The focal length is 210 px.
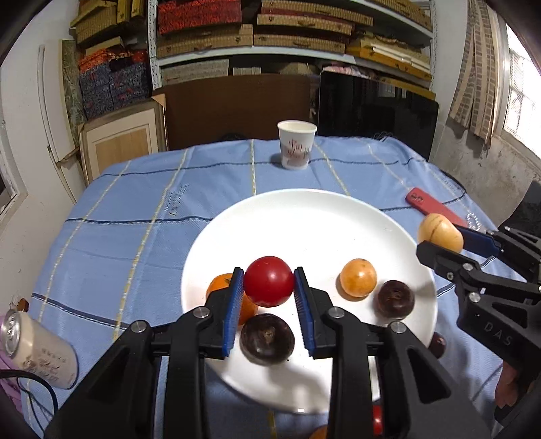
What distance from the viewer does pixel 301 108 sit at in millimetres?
1051

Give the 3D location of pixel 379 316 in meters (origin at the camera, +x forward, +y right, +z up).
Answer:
(0.167, 0.109, -0.091)

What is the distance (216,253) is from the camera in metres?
0.21

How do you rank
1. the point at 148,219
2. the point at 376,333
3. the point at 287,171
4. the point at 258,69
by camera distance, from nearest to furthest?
the point at 376,333, the point at 148,219, the point at 287,171, the point at 258,69

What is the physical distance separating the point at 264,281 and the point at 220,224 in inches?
5.17

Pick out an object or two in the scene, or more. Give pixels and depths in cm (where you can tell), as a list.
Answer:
- red tomato (269, 287): 10.7 cm
- drink can (37, 348)
- white plate (304, 216): 26.5 cm
- paper cup (297, 144): 34.4 cm
- yellow-orange fruit (357, 278): 17.7 cm

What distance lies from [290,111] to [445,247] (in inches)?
45.19

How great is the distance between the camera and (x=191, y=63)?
2.763 feet

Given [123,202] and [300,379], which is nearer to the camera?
[300,379]

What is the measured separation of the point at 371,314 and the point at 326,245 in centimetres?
9.8

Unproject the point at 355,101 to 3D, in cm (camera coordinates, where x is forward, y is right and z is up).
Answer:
(95.8, 49.7, 69.0)

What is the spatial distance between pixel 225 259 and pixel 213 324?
13.9 cm

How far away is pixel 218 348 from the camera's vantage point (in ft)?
0.20

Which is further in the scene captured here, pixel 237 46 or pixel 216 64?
pixel 216 64

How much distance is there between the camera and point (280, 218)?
26.0cm

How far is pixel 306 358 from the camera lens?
14.4 cm

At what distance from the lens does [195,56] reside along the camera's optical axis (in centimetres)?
79.9

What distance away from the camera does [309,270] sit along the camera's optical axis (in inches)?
8.45
